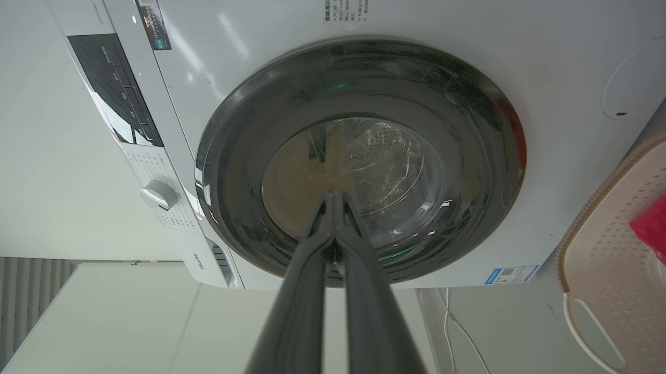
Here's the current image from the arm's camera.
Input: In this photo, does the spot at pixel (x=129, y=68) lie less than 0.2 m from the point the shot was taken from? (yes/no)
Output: no
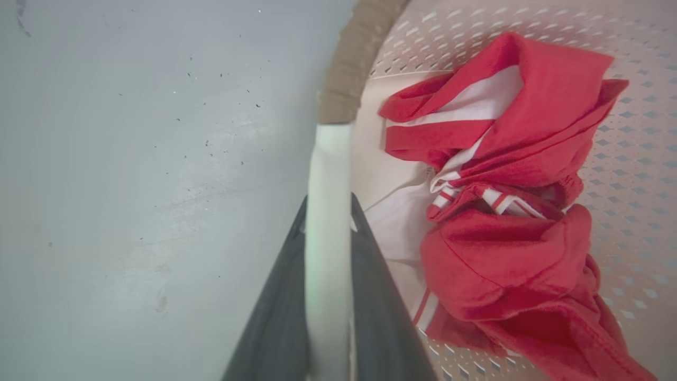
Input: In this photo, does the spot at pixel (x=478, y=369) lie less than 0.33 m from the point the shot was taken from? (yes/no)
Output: yes
